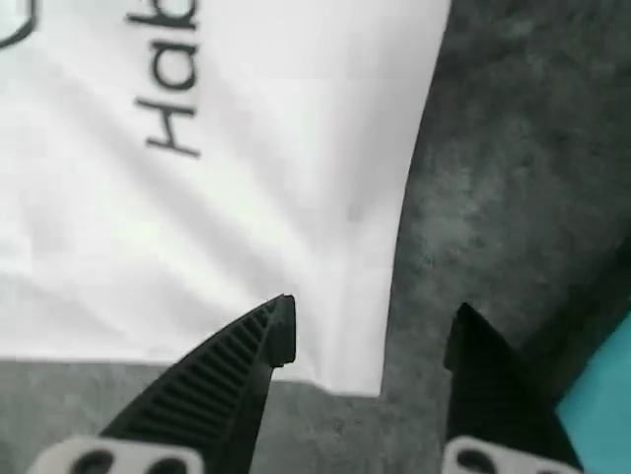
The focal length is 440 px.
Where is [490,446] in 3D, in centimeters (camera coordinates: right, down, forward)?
(2.8, 3.6, 7.6)

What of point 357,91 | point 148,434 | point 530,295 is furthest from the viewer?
point 530,295

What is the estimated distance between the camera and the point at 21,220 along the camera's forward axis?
0.529 ft

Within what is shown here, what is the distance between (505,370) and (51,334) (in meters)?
0.175

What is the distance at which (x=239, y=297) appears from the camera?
0.567ft

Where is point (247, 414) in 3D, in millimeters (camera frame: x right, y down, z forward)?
(-16, 37, 94)

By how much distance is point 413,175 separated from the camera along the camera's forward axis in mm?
148

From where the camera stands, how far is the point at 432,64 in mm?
133

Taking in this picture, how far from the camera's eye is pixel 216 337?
108mm

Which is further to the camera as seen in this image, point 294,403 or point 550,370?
point 294,403

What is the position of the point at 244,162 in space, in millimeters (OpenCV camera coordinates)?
(-27, -25, 148)

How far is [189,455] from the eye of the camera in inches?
2.88

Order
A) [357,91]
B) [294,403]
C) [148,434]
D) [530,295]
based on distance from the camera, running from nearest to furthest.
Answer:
[148,434]
[357,91]
[530,295]
[294,403]

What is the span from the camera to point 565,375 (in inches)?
6.36

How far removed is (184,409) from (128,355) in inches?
4.61

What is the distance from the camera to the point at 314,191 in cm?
15.2

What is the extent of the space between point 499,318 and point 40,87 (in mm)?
179

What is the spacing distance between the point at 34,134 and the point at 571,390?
20.5 centimetres

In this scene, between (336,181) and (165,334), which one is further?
(165,334)

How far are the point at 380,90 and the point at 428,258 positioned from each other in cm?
6.2

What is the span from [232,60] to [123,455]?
10.9cm

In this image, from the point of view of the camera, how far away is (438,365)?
0.184 metres

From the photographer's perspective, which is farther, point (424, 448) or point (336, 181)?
point (424, 448)
